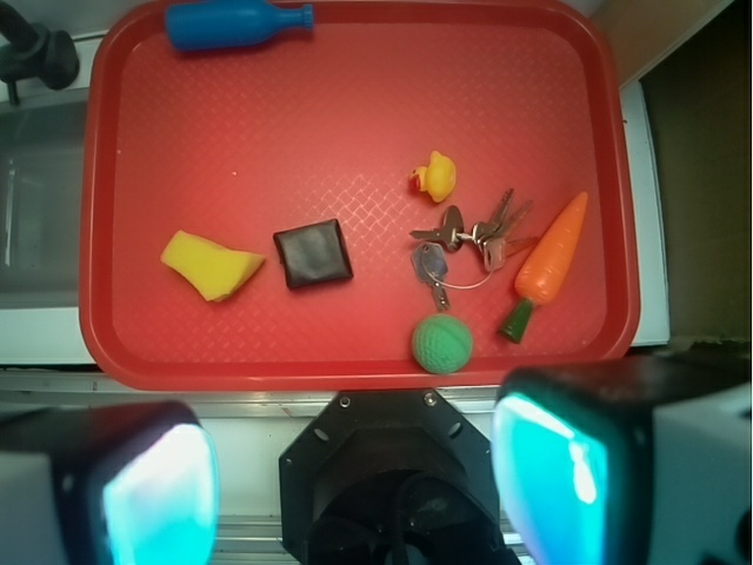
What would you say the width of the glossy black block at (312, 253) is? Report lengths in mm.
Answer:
To grasp the glossy black block at (312, 253), the gripper must open about 48 mm.
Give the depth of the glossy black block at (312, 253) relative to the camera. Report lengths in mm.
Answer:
From where the picture was taken, the glossy black block at (312, 253) is about 289 mm away.
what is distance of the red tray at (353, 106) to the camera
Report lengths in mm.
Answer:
Looking through the camera, the red tray at (353, 106) is about 313 mm away.
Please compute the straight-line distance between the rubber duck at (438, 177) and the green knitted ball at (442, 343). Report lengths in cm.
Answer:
Between the rubber duck at (438, 177) and the green knitted ball at (442, 343), the distance is 12.4 cm.
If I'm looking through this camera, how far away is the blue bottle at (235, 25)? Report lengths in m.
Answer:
From the viewpoint of this photo, the blue bottle at (235, 25) is 0.292 m away.
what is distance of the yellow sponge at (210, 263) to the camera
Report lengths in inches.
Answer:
The yellow sponge at (210, 263) has a depth from the camera of 11.3 in.
